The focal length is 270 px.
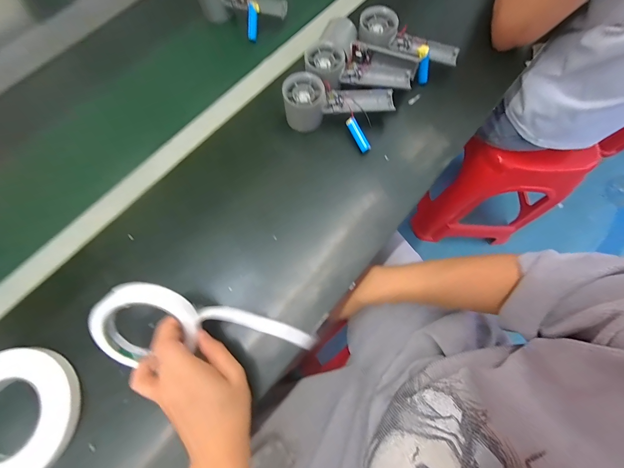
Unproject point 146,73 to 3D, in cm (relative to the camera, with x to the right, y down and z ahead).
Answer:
(-30.3, -29.4, 50.2)

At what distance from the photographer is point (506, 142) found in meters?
0.662

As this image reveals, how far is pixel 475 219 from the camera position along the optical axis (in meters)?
1.194

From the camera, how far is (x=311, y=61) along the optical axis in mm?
395

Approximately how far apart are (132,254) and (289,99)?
0.972 ft

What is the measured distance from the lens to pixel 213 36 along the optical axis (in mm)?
510

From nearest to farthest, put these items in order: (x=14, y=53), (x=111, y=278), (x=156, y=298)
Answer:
(x=156, y=298)
(x=111, y=278)
(x=14, y=53)

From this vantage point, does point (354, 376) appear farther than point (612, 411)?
Yes

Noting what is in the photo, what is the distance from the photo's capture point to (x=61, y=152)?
0.445 meters

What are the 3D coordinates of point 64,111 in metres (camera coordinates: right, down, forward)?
(-0.404, -0.200, 0.446)

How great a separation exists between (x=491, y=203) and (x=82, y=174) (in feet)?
4.064

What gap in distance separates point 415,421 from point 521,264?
222 mm

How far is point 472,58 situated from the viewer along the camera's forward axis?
1.461ft

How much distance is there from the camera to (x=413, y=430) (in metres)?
0.310

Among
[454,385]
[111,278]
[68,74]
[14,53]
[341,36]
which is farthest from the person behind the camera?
[14,53]

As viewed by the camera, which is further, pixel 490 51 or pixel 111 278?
pixel 490 51

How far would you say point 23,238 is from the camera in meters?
0.446

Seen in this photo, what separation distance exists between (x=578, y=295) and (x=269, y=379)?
338 mm

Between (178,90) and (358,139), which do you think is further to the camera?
(178,90)

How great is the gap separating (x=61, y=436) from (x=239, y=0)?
64.7 centimetres

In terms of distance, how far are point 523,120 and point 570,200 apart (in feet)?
2.582

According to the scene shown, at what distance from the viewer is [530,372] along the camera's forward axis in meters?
0.252

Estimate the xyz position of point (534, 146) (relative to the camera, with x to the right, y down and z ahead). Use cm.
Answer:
(51.7, -20.3, 63.5)
